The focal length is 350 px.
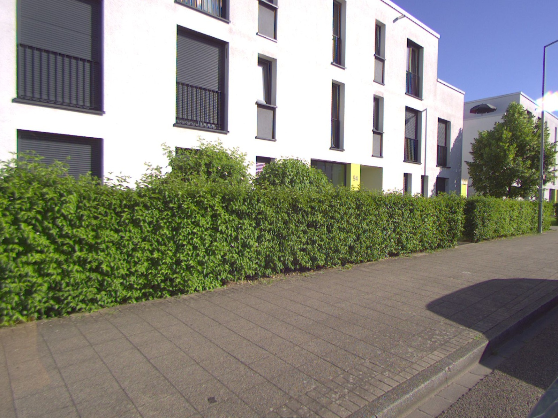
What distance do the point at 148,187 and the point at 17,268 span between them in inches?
63.4

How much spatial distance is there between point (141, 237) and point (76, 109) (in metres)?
4.13

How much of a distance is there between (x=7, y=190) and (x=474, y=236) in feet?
41.2

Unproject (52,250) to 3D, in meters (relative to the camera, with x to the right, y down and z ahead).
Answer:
(-2.51, 0.44, 3.94)

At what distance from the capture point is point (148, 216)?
4475mm

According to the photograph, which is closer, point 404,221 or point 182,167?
point 182,167

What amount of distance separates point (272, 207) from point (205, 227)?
4.06ft

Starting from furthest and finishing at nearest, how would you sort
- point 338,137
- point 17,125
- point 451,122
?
point 451,122, point 338,137, point 17,125

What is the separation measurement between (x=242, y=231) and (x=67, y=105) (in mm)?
4559

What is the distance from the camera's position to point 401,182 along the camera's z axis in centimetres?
1468

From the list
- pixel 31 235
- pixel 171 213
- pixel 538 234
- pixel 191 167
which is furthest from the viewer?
pixel 538 234

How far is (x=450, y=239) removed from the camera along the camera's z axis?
10109mm

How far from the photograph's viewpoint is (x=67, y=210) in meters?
3.96

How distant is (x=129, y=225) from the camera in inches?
174

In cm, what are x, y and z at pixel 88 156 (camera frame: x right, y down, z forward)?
(-403, -107, 748)

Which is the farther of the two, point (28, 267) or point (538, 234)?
point (538, 234)

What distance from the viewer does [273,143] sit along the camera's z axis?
1032 centimetres

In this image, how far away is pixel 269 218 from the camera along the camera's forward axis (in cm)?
574

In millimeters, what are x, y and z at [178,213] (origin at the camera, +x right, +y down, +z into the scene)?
(-1372, 54, 4803)

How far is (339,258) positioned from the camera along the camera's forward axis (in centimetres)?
714

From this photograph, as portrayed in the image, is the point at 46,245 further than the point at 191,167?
No

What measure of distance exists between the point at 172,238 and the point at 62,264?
4.13 ft

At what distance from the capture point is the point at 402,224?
8168mm
